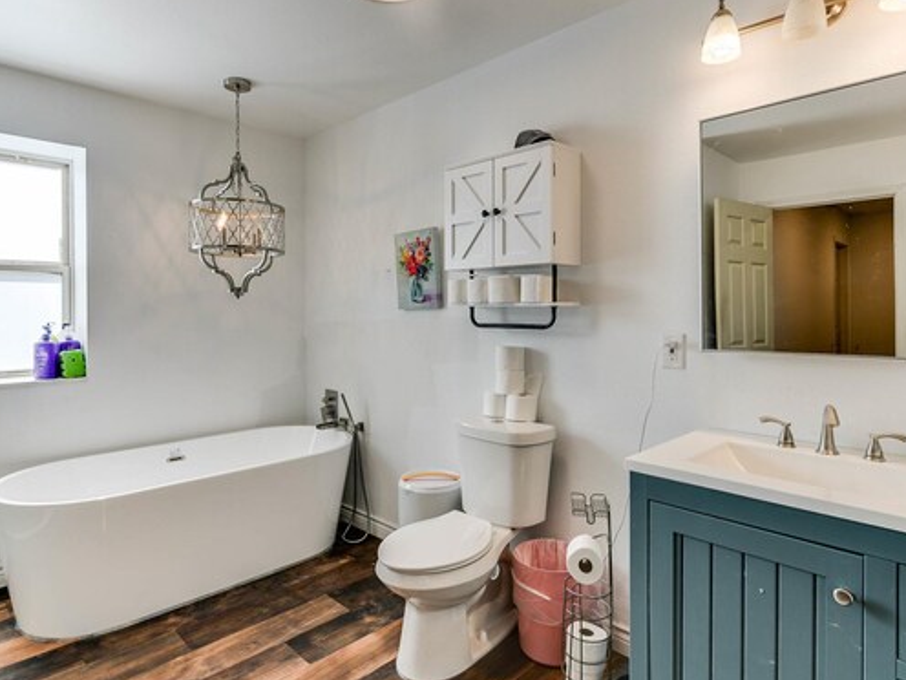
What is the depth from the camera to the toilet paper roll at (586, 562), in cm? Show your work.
Edge pixels: (586, 534), (586, 585)
Actual size parallel to the image plane ≈ 16.8 cm
Size in pixels = 585 − 534 = 51 px
Focal length ≈ 560 px
Distance from the camera = focal length × actual size ÷ size in pixels = 560 × 16.8 ÷ 51 = 184.5 cm
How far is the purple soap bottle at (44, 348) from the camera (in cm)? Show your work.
Edge pixels: (46, 323), (46, 380)
Actual size parallel to the image plane ≈ 28.2 cm
Size in pixels = 380 − 323 = 57 px
Distance from the camera = focal length × actual size ÷ size in pixels = 560 × 28.2 ÷ 57 = 277.1 cm
